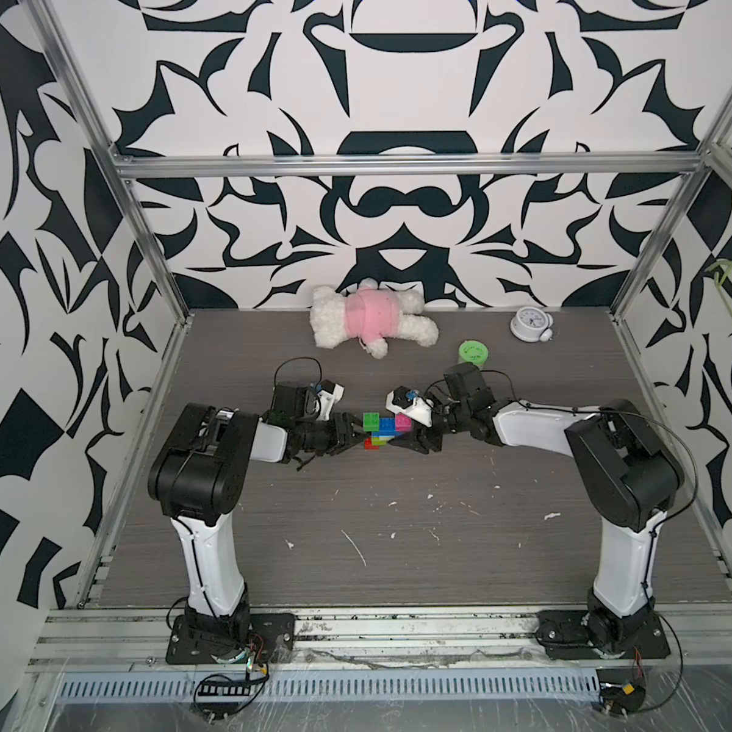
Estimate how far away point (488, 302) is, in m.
1.268
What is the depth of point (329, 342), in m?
1.103
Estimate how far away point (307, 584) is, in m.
0.816
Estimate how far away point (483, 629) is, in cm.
76.7
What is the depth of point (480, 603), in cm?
79.4
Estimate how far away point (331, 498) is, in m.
0.907
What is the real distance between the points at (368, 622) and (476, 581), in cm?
20.0
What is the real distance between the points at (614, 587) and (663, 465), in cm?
21.0
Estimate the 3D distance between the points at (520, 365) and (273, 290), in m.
0.666
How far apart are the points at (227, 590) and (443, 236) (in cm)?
85.6
